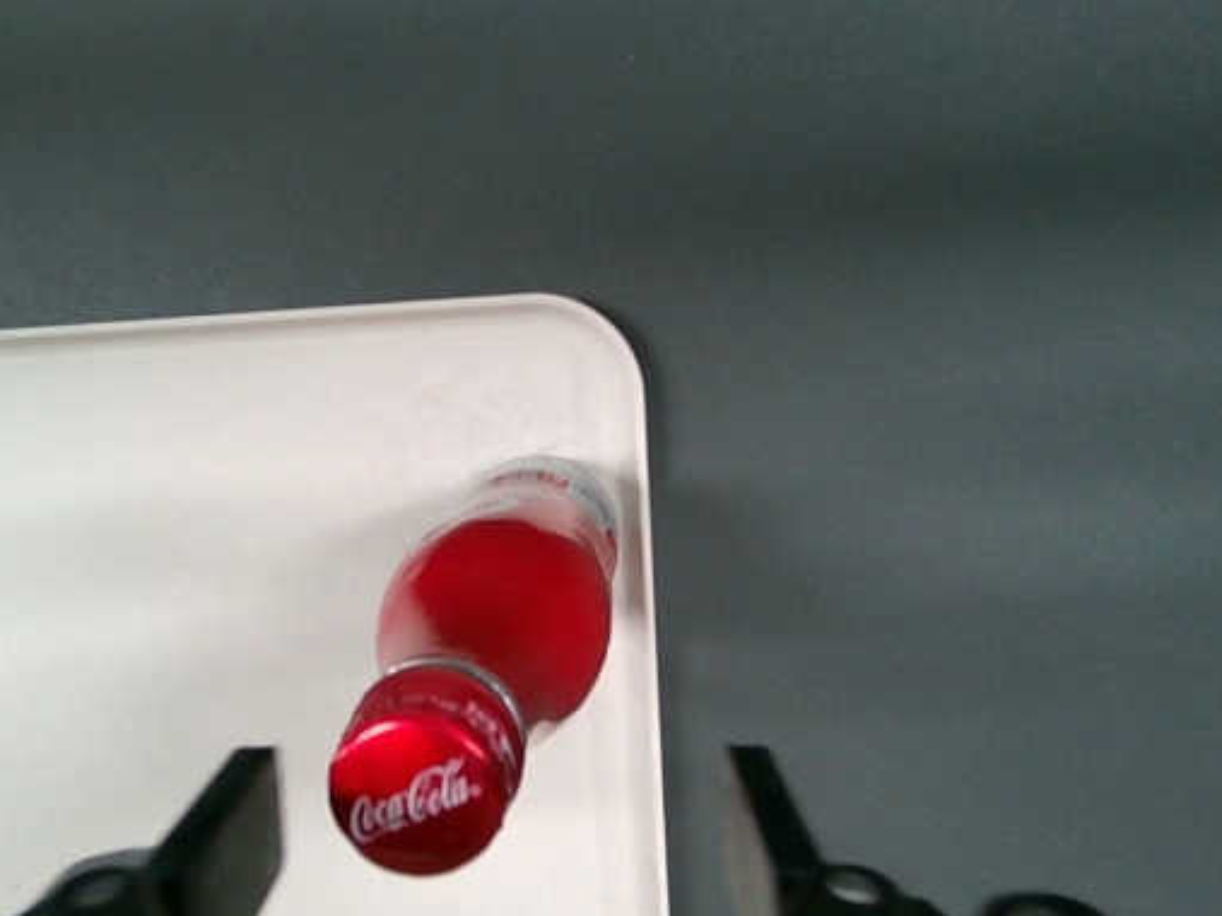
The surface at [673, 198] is 0 mm above the work surface.
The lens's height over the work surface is 308 mm.
